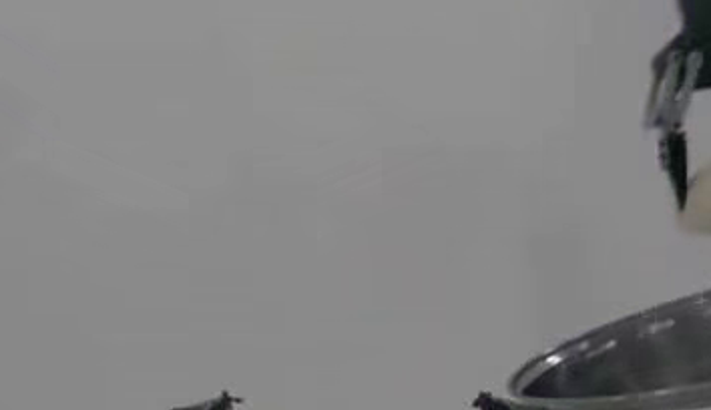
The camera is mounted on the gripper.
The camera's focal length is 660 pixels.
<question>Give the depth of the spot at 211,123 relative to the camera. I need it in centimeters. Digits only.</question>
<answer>68.2</answer>
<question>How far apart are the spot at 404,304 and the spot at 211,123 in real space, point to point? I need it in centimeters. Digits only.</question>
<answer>27.4</answer>
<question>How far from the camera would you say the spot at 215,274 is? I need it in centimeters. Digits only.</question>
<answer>67.1</answer>
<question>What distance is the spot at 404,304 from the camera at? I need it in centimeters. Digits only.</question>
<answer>69.4</answer>
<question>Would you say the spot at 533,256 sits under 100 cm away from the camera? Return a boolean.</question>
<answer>True</answer>
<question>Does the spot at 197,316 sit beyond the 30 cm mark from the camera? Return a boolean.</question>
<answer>True</answer>
